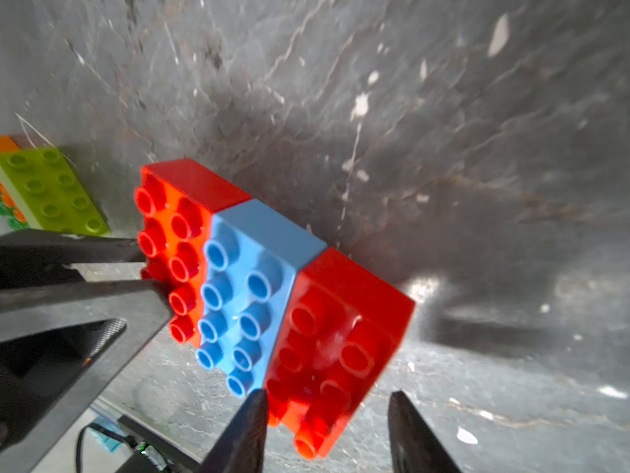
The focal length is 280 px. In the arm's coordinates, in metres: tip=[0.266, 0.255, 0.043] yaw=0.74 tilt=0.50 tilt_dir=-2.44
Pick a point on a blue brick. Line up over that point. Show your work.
Blue brick: pixel (257, 248)
Going straight down, the gripper lands at: (334, 403)
Gap right in the image ≈ -0.026 m
Gap up in the image ≈ 0.051 m
Image right, in the arm's axes = (cos(yaw), sin(yaw)) = (cos(0.74), sin(0.74)) = (0.738, 0.674)
Image up, in the arm's axes = (-sin(yaw), cos(yaw)) = (-0.674, 0.738)
Move = gap right * image right + gap up * image up = -0.026 * (0.738, 0.674) + 0.051 * (-0.674, 0.738) = (-0.054, 0.020) m
New position = tip + move = (0.266, 0.255) + (-0.054, 0.020) = (0.212, 0.275) m
Length of the move = sqrt((-0.054)^2 + 0.020^2) = 0.058 m
Lined up before the move (within 0.02 m)? 0.058 >= 0.02, so no
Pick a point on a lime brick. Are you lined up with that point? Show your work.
Lime brick: pixel (36, 176)
Going straight down, the gripper lands at: (334, 403)
Gap right in the image ≈ -0.222 m
Gap up in the image ≈ 0.048 m
Image right, in the arm's axes = (cos(yaw), sin(yaw)) = (cos(0.74), sin(0.74)) = (0.738, 0.674)
Image up, in the arm's axes = (-sin(yaw), cos(yaw)) = (-0.674, 0.738)
Move = gap right * image right + gap up * image up = -0.222 * (0.738, 0.674) + 0.048 * (-0.674, 0.738) = (-0.196, -0.114) m
New position = tip + move = (0.266, 0.255) + (-0.196, -0.114) = (0.070, 0.141) m
Length of the move = sqrt((-0.196)^2 + (-0.114)^2) = 0.227 m
Lined up (within 0.02 m)? 0.227 >= 0.02, so no
